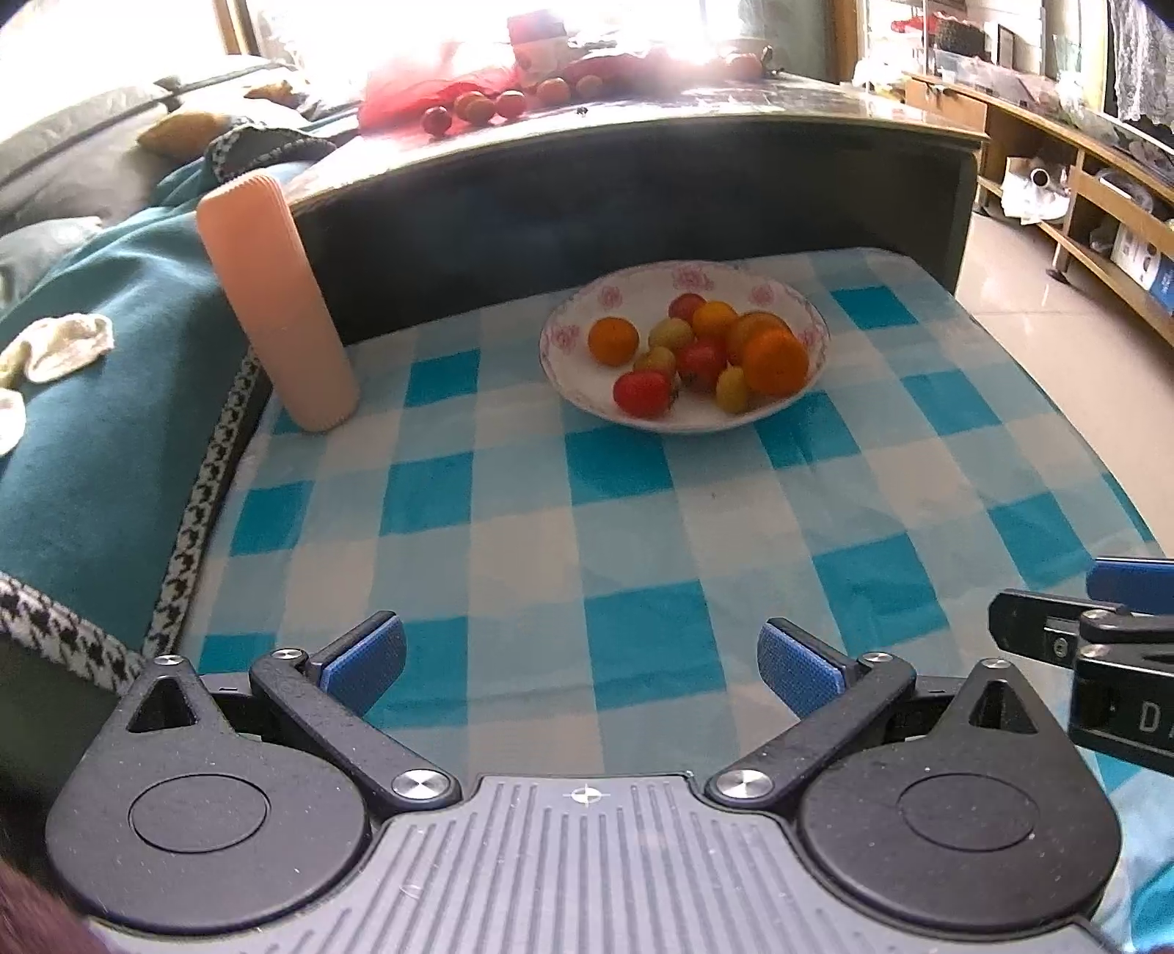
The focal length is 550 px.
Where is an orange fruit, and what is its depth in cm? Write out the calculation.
Location: (613, 339)
Endpoints: (588, 341), (638, 341)
Span in the image = 638 - 588 = 50 px
True span ~ 3.2 cm
Depth = focal length * true span / span in the image = 550 * 3.2 / 50 = 35.2 cm
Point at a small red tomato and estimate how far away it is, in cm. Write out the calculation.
Location: (642, 392)
Endpoints: (613, 394), (671, 394)
Span in the image = 671 - 613 = 58 px
True span ~ 3.3 cm
Depth = focal length * true span / span in the image = 550 * 3.3 / 58 = 31.3 cm
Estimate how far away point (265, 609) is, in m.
0.268
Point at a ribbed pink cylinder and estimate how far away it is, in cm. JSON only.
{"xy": [246, 227], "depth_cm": 24.6}
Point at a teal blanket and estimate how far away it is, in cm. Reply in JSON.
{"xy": [124, 409], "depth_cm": 23.1}
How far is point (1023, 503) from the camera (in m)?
0.237
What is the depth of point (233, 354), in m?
0.349
